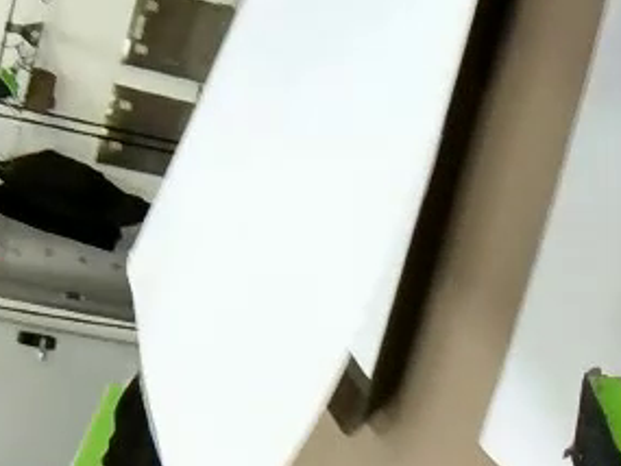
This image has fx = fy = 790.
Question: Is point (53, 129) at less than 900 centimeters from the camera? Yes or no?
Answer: yes

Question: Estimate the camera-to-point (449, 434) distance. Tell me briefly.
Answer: I'd say 46.8 centimeters.

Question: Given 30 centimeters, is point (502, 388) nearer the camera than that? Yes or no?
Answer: no

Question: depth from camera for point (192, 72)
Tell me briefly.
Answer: The camera is 421.6 centimeters from point (192, 72).

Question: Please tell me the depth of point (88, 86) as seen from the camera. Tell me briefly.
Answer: 415.4 centimeters, roughly.

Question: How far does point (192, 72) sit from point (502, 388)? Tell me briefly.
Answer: My estimate is 398.1 centimeters.

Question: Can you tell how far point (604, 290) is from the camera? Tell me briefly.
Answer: Point (604, 290) sits about 36.1 centimeters away.

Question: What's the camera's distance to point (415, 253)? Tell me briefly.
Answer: Its depth is about 55.3 centimeters.

